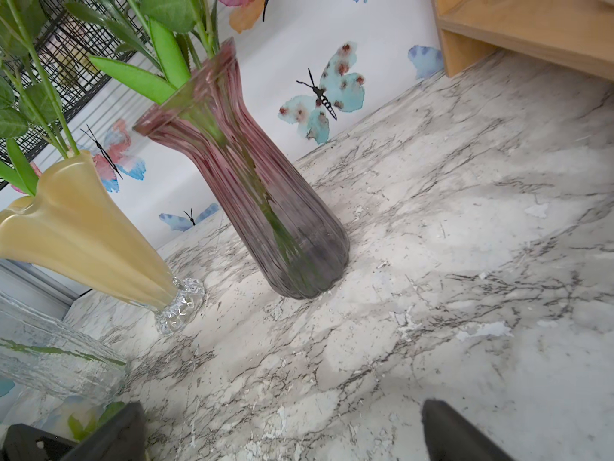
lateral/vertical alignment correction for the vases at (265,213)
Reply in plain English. In the plane normal to the approach direction, the tool must move to align with the vases at (265,213) by 1.2 cm to the left and 0.6 cm up.
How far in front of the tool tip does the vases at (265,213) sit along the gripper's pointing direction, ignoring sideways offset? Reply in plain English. The forward distance from the fingertips along the gripper's axis to the vases at (265,213) is 18.0 cm.
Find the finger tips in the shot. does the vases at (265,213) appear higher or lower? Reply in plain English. In the shot, the vases at (265,213) appears higher than the finger tips.
